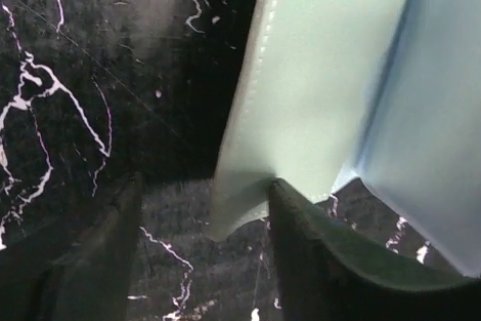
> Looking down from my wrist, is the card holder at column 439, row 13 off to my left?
No.
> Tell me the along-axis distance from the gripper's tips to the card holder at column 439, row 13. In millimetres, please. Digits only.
35
